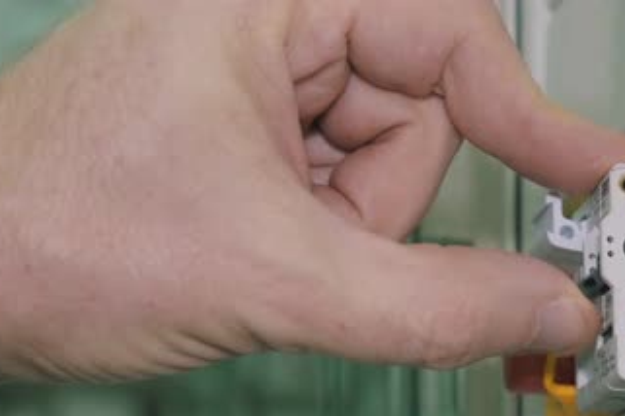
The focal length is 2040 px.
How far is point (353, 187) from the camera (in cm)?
45.4
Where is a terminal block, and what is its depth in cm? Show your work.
Pixel: (614, 282)
Opposite edges: (606, 175), (622, 411)
Size in the image = √((622 - 606)² + (411 - 175)²) = 237 px
Physical size ≈ 5.0 cm
Distance from the camera = focal length × physical size / size in the image = 2040 × 5.0 / 237 = 43.0 cm
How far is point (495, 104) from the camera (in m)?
0.435
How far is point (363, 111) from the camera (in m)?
0.453
